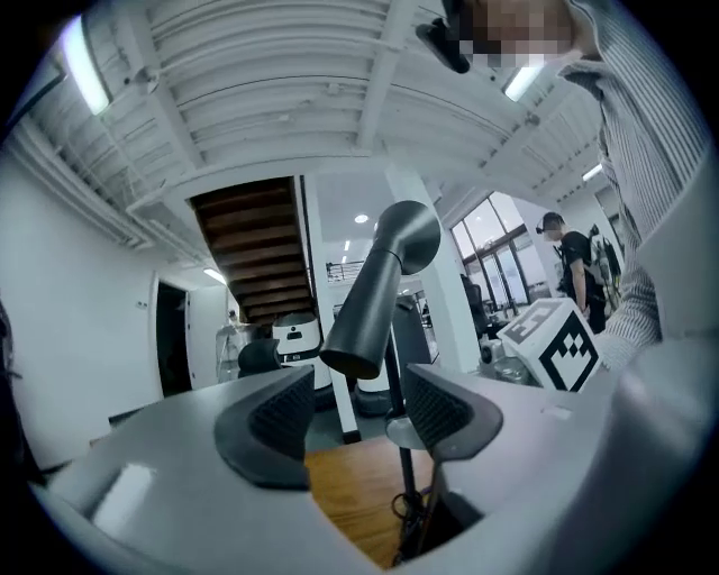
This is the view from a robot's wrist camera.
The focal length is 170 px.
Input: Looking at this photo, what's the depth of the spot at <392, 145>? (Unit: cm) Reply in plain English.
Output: 157 centimeters or so.
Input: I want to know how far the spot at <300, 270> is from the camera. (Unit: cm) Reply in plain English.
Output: Roughly 249 centimeters from the viewpoint.
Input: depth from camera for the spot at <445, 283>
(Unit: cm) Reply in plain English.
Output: Looks like 117 centimeters.
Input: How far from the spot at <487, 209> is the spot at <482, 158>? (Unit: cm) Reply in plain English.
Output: Somewhere around 535 centimeters.
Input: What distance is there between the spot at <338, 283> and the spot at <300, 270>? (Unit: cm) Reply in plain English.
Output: Around 405 centimeters.
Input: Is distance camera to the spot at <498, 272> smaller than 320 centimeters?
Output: nope
